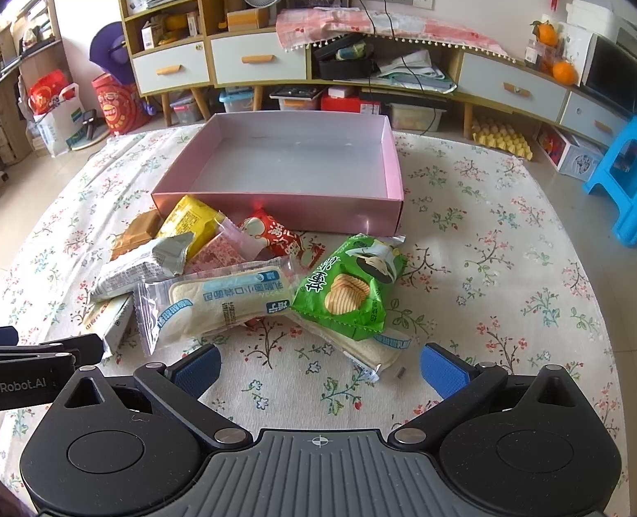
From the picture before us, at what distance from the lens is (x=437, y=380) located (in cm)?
10.4

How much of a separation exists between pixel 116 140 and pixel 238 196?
0.42 m

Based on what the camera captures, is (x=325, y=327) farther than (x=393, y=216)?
No

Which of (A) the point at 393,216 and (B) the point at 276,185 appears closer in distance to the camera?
(A) the point at 393,216

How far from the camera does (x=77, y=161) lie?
1.15 meters

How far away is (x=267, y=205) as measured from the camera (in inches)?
10.90

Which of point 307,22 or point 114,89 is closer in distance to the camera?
point 307,22

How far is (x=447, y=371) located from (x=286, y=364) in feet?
0.47

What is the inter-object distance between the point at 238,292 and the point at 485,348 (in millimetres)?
198

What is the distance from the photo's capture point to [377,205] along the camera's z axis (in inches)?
10.45

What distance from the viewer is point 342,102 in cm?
104.1

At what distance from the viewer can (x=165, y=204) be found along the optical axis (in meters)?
0.28

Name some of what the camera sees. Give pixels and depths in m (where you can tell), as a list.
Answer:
- clear bread packet (222, 304)
- green chips packet (353, 284): 0.189 m
- yellow packet (189, 222): 0.243 m
- blue stool (624, 174)
- long silver packet (136, 268): 0.201 m
- empty pink box (295, 153): 0.395 m

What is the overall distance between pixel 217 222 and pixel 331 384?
15.4 cm

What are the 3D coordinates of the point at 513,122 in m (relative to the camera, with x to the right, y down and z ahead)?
(0.918, -0.656, 1.138)

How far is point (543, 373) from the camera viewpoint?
70 mm

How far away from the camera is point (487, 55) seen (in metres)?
0.77

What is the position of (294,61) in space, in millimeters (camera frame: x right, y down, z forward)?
(-85, -706, 935)
